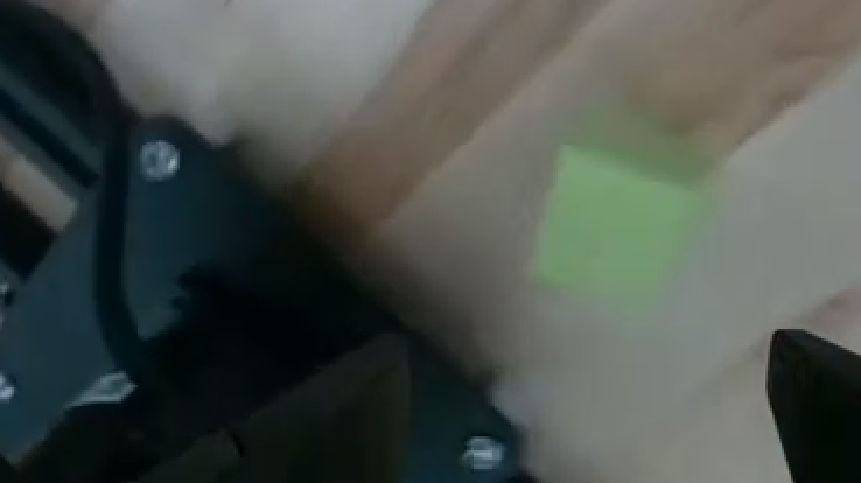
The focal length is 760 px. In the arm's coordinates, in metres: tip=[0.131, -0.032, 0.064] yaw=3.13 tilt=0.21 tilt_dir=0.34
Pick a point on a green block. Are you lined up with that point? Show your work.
Green block: at (628, 201)
Spot straight below the gripper: (617, 227)
Error right in the picture ≈ 0.002 m
Error up in the picture ≈ 0.006 m
Picture right, in the arm's axes = (cos(yaw), sin(yaw)) = (cos(3.13), sin(3.13)) = (-1.000, 0.012)
Picture up, in the arm's axes = (-sin(yaw), cos(yaw)) = (-0.012, -1.000)
Move = error right · picture right + error up · picture up = 0.002 · (-1.000, 0.012) + 0.006 · (-0.012, -1.000) = (-0.002, -0.006) m
New position = tip + move = (0.131, -0.032) + (-0.002, -0.006) = (0.129, -0.038) m
Length of the move = √((-0.002)² + (-0.006)²) = 0.006 m
Lined up (within 0.02 m)? 0.006 < 0.02, so yes
